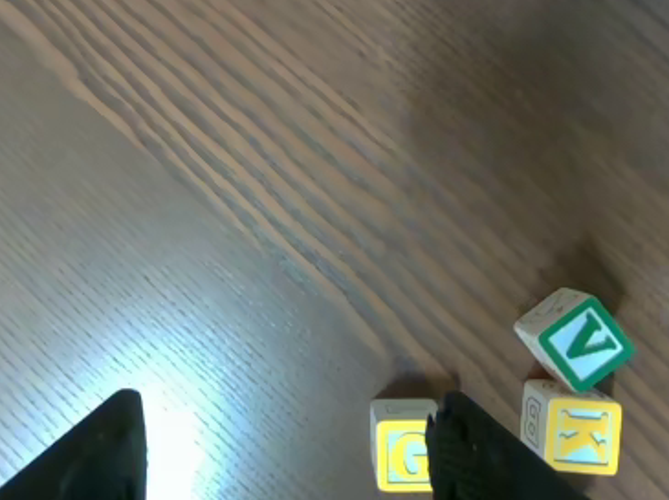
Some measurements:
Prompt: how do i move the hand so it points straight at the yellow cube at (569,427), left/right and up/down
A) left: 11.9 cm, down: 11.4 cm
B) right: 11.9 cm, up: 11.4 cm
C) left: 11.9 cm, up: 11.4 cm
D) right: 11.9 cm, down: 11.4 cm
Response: D

